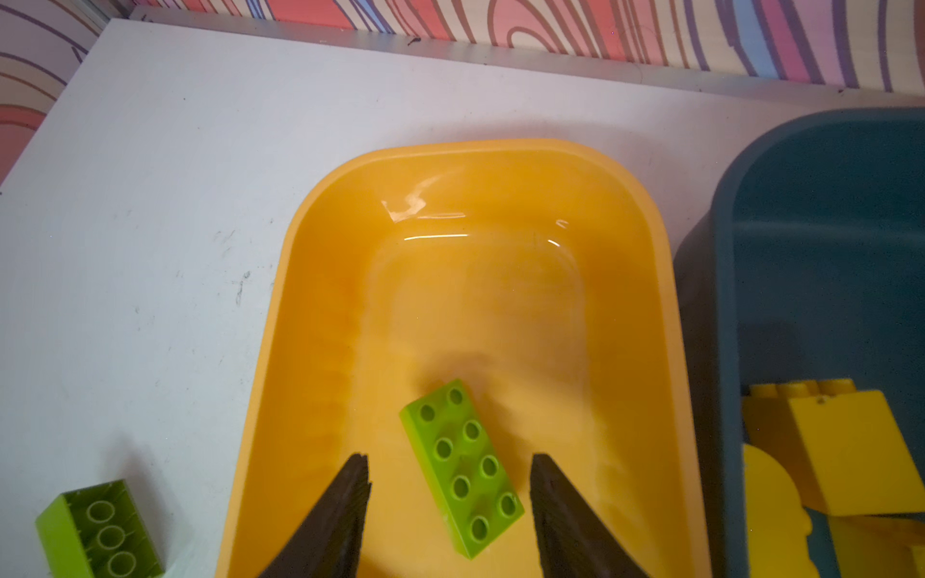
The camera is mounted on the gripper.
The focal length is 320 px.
Q1. Which side of the dark blue bin at (x=801, y=259) would you tap to send it toward the middle of the picture, left or right? Answer in JSON.
A1. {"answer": "right"}

Q2. Which way should the wrist camera pan, right or left, to push the yellow lego at (x=824, y=426) out of the image soonest? Answer in JSON.
A2. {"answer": "left"}

Q3. If every pixel's y were replaced by height minus y, which side would the yellow lego at (x=824, y=426) land on, right or left? Answer in JSON.
A3. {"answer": "right"}

